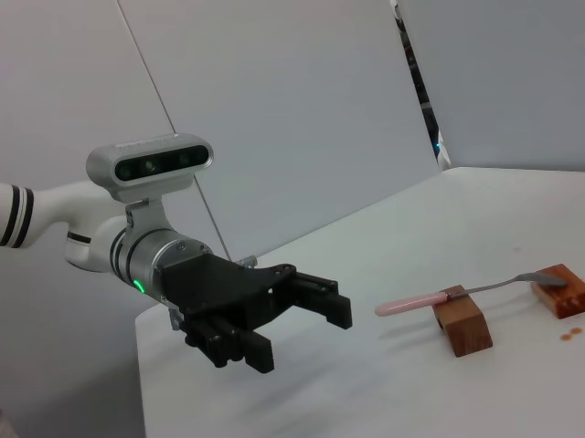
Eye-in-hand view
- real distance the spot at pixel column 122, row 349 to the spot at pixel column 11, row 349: 5.7 inches
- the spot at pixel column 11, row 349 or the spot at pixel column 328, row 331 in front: the spot at pixel column 328, row 331
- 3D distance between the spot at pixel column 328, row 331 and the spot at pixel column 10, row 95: 20.6 inches
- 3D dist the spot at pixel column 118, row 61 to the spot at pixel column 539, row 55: 22.0 inches
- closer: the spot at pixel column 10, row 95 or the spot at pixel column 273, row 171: the spot at pixel column 10, row 95
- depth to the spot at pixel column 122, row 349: 32.3 inches
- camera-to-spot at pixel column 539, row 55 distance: 28.0 inches
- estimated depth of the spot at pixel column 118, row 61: 30.4 inches
